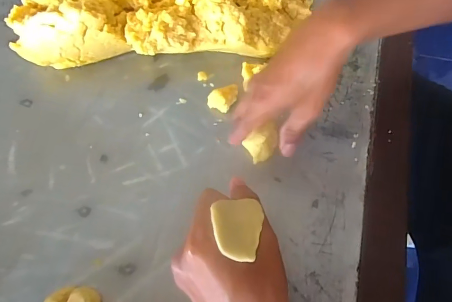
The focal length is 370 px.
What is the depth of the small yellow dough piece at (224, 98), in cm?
40.2
